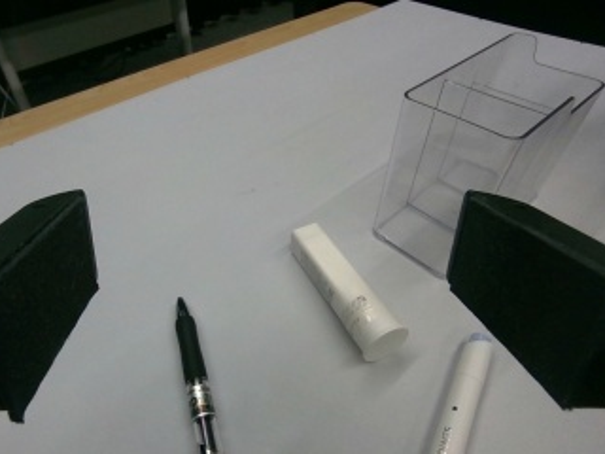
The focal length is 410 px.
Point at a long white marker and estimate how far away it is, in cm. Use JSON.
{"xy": [450, 432], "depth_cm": 18.0}
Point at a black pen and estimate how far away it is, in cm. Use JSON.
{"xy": [197, 390], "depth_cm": 20.1}
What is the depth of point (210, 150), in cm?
36.7
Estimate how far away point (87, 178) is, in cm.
34.6
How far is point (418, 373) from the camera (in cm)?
21.1
